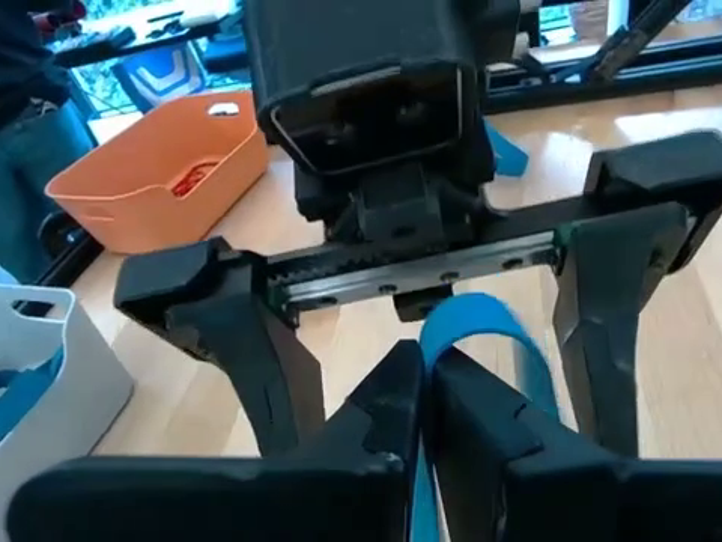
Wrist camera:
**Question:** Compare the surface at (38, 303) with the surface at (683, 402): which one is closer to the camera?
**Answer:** the surface at (683, 402)

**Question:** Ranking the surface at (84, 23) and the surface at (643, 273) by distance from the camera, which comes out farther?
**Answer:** the surface at (84, 23)

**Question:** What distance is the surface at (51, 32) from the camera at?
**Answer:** 2.137 m

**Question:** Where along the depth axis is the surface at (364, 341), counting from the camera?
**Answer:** 0.319 m

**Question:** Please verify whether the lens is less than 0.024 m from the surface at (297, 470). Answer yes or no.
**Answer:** no

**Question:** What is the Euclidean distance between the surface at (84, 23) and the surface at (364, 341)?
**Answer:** 2.500 m

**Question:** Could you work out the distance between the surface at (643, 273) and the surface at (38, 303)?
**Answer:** 0.382 m

